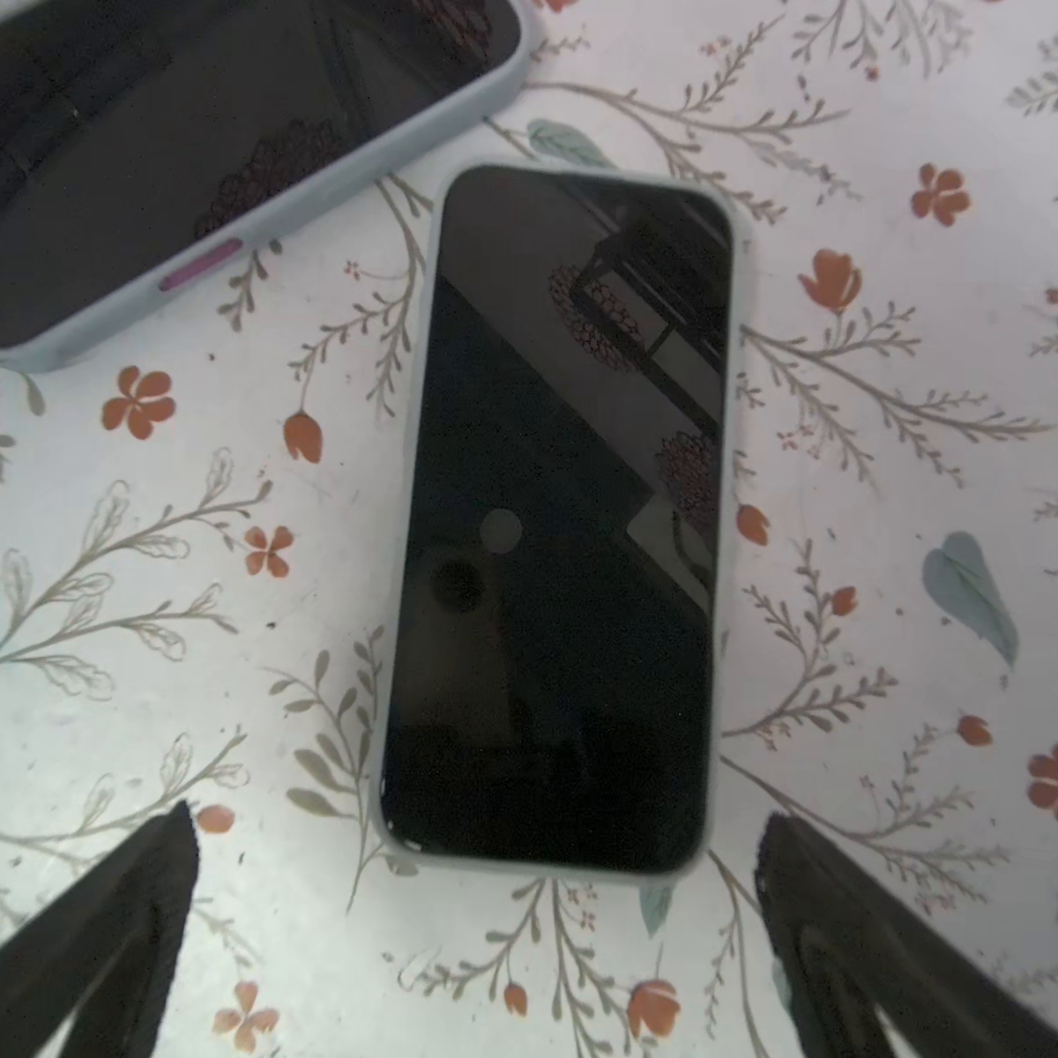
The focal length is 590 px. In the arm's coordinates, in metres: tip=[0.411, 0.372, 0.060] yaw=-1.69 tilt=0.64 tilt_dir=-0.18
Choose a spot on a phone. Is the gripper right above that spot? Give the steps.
Phone: pixel (547, 733)
Where the gripper would land: (467, 792)
Error right in the picture ~ 0.018 m
Error up in the picture ~ 0.011 m
Picture right, in the arm's axes = (cos(yaw), sin(yaw)) = (cos(-1.69), sin(-1.69)) = (-0.119, -0.993)
Picture up, in the arm's axes = (-sin(yaw), cos(yaw)) = (0.993, -0.119)
Move = error right * picture right + error up * picture up = 0.018 * (-0.119, -0.993) + 0.011 * (0.993, -0.119) = (0.009, -0.019) m
Goal = tip + move = (0.411, 0.372) + (0.009, -0.019) = (0.420, 0.353) m
Distance to move = sqrt(0.009**2 + (-0.019)**2) = 0.021 m
Lined up (within 0.02 m)? 0.021 >= 0.02, so no
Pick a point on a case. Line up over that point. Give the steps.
Case: pixel (459, 112)
Where the gripper would land: (467, 792)
Error right in the picture ~ -0.002 m
Error up in the picture ~ 0.150 m
Picture right, in the arm's axes = (cos(yaw), sin(yaw)) = (cos(-1.69), sin(-1.69)) = (-0.119, -0.993)
Picture up, in the arm's axes = (-sin(yaw), cos(yaw)) = (0.993, -0.119)
Move = error right * picture right + error up * picture up = -0.002 * (-0.119, -0.993) + 0.150 * (0.993, -0.119) = (0.149, -0.016) m
Goal = tip + move = (0.411, 0.372) + (0.149, -0.016) = (0.560, 0.356) m
Distance to move = sqrt(0.149**2 + (-0.016)**2) = 0.150 m
Lined up to begin with (within 0.02 m)? 0.150 >= 0.02, so no
